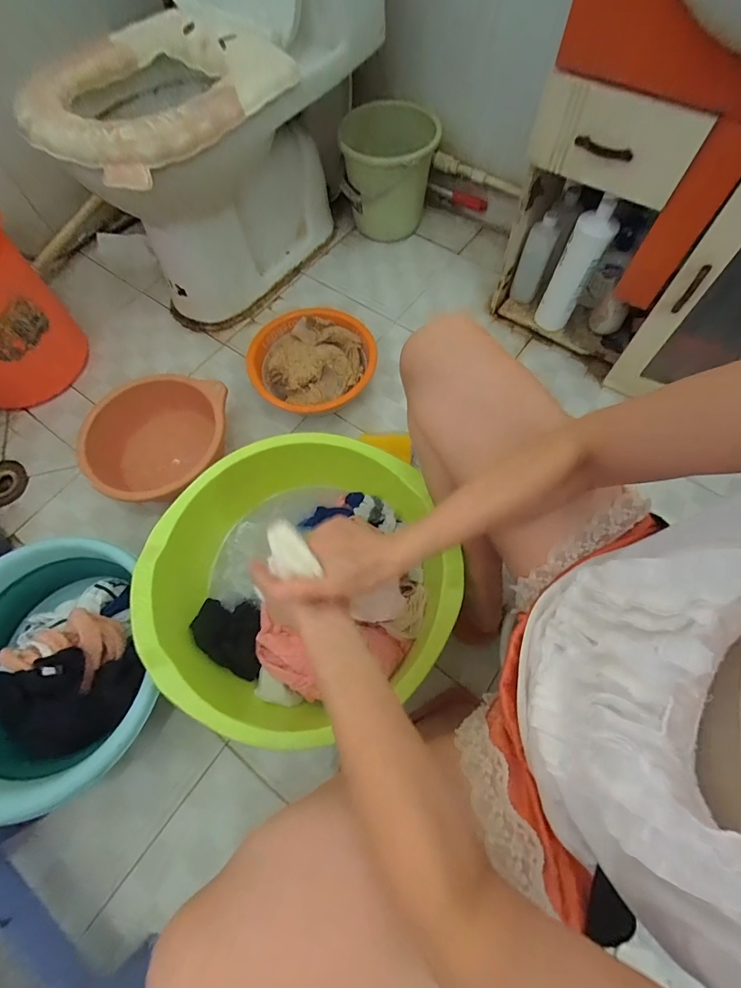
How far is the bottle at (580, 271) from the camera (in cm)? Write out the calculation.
Edge pixels: (612, 197), (540, 328)
Physical span ≈ 31.0 cm
Apparent span = √((612 − 540)² + (328 − 197)²) = 149 px
Focal length ≈ 390 px
Distance from the camera = focal length × physical span ÷ apparent span = 390 × 31.0 ÷ 149 = 81.1 cm
